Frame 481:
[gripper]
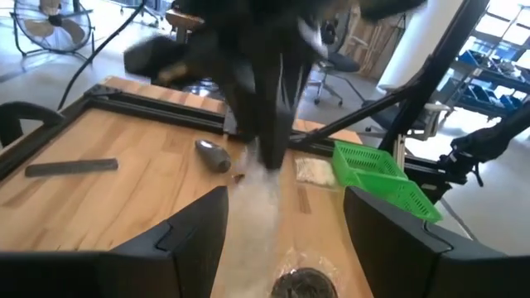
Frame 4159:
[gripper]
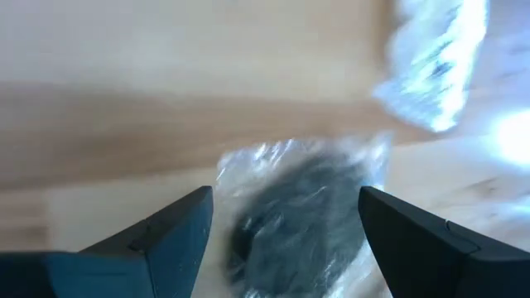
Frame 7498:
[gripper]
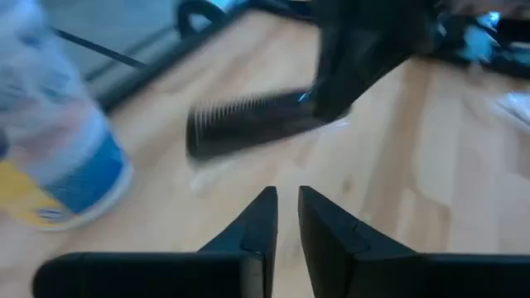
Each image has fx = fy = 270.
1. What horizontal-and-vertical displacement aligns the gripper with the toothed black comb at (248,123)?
Left 2.1 centimetres and up 1.7 centimetres.
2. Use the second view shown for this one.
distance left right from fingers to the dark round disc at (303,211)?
Right 0.9 centimetres.
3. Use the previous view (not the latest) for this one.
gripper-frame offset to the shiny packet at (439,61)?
Right 9.2 centimetres, up 5.2 centimetres and forward 6.9 centimetres.
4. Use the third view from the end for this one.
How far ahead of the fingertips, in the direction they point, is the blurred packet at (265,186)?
3.7 centimetres.
